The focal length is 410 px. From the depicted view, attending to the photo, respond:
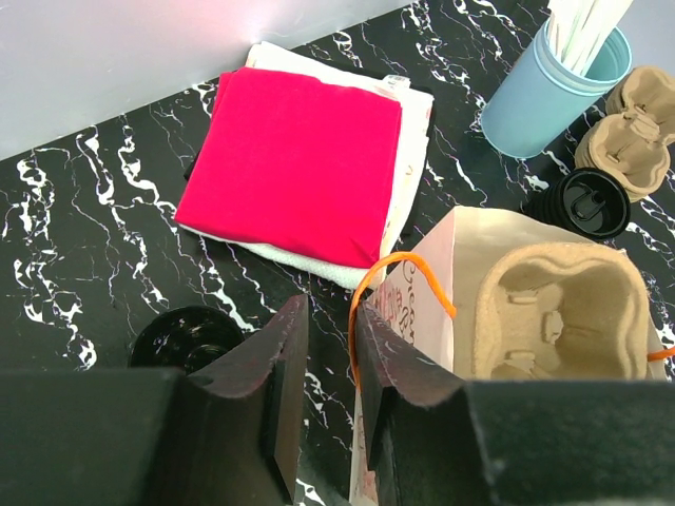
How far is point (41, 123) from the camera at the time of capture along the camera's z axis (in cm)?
47.3

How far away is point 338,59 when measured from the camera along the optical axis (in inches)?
23.52

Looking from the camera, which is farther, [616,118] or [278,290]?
[616,118]

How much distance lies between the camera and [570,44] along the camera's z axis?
486 millimetres

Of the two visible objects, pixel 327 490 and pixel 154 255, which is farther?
pixel 154 255

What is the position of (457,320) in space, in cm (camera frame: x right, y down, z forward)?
(6.4, 3.5, 22.2)

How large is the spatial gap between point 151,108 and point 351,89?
0.859 feet

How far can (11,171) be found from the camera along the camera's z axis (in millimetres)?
482

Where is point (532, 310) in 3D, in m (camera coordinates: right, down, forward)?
(0.125, 0.035, 0.265)

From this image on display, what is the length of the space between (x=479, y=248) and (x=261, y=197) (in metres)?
0.28

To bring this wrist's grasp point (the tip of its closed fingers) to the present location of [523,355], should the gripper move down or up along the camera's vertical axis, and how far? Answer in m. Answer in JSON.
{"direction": "down", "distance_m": 0.044}

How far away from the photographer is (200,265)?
479mm

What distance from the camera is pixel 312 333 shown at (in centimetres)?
47.2

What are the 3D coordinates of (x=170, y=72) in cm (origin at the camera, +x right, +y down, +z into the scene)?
(-21.1, -23.1, 51.0)

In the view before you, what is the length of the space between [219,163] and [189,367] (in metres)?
0.22

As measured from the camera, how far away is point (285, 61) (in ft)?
1.74

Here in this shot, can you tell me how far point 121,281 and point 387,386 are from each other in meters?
0.46

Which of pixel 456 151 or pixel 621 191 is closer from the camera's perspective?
pixel 621 191

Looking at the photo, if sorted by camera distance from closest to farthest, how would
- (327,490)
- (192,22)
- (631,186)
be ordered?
(327,490), (192,22), (631,186)

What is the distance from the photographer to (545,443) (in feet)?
0.10

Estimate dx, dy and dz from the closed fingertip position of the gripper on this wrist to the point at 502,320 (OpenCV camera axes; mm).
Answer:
(106, 22, 112)

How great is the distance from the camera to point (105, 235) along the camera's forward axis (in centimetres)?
47.4

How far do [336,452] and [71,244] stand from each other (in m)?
0.38

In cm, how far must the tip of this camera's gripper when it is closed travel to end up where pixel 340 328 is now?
33.5

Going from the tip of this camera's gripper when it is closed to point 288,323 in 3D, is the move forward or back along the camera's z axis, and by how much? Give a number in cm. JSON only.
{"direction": "back", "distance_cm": 3.5}

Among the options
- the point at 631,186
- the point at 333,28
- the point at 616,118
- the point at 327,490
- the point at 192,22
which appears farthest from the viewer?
the point at 333,28

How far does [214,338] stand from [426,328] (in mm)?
229
